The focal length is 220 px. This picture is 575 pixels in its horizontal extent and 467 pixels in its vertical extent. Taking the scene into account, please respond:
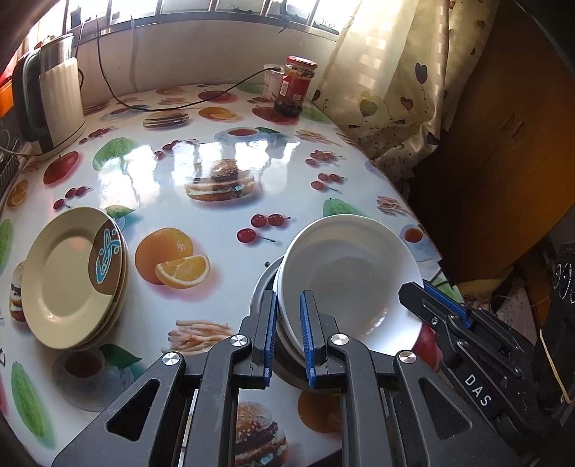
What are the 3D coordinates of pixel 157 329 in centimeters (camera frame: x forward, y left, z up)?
(16.0, 11.4, -7.9)

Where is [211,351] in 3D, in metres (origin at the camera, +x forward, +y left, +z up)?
(0.070, 0.027, -0.040)

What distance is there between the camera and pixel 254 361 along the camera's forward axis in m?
0.071

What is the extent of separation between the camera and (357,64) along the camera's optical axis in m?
0.425

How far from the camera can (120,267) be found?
0.479 ft

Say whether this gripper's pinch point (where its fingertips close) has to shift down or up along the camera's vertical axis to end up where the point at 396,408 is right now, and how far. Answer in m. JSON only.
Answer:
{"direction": "down", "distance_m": 0.022}

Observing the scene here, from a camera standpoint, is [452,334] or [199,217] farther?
[199,217]

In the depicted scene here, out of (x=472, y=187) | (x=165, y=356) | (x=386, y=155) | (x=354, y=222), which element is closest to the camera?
(x=165, y=356)

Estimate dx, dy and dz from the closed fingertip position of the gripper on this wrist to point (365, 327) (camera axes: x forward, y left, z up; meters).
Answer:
(0.023, -0.062, -0.032)

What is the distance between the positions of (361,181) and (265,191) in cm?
17.7

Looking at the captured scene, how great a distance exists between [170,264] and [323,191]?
0.226 m

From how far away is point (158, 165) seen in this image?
10.33 inches

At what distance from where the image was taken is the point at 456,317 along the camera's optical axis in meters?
0.101

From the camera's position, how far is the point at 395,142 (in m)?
0.570

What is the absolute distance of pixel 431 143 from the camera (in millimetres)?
514

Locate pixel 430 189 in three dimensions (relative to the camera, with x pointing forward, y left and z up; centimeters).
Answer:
(87.4, -69.5, 24.5)

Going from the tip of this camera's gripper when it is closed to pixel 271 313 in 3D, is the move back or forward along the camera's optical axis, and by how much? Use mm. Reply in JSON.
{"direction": "back", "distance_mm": 33}

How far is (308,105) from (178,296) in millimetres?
550

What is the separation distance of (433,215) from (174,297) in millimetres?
1098

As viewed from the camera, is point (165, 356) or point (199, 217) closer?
point (165, 356)

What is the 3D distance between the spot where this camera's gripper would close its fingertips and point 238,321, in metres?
0.080

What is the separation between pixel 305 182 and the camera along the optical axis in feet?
1.031

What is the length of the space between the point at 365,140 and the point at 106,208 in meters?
0.625

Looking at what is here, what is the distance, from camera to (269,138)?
1.182 feet

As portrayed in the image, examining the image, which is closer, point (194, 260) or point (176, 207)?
point (194, 260)

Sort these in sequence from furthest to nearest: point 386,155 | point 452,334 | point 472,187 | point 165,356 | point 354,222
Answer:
point 472,187, point 386,155, point 354,222, point 452,334, point 165,356

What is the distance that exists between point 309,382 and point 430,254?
1.091 feet
